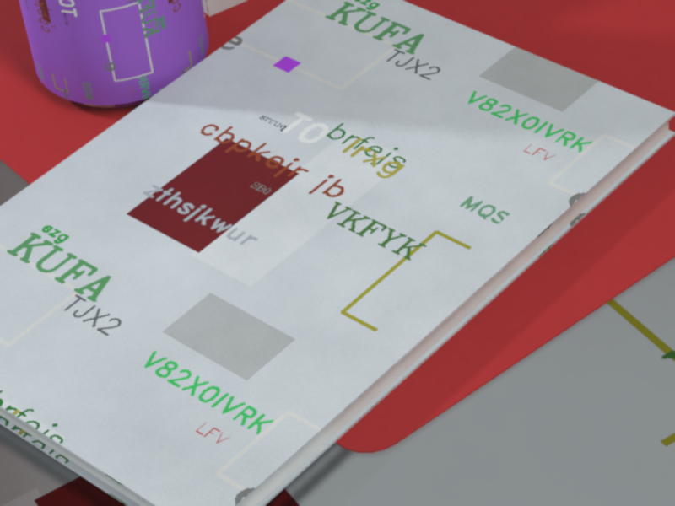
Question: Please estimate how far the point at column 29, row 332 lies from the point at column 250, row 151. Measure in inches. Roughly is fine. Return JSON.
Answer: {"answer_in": 4}

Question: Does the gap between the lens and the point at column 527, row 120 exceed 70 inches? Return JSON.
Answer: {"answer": false}

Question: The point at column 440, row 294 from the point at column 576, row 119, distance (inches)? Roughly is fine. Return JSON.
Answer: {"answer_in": 4}

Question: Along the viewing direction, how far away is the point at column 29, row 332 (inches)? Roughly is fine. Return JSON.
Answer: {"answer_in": 26}

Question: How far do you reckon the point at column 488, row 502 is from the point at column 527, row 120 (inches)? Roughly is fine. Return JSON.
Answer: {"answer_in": 7}

